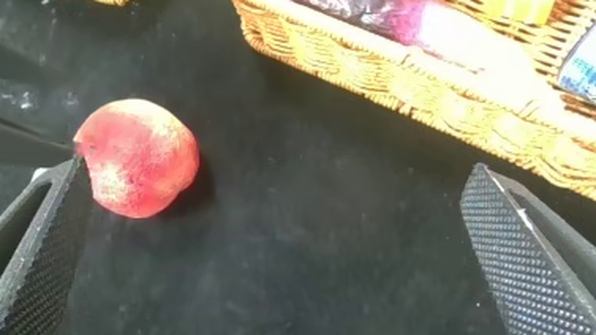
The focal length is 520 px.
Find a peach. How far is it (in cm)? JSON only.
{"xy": [136, 157], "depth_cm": 27.6}
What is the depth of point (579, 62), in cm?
22.7
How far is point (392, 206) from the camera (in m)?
0.283
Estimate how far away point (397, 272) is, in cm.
27.3
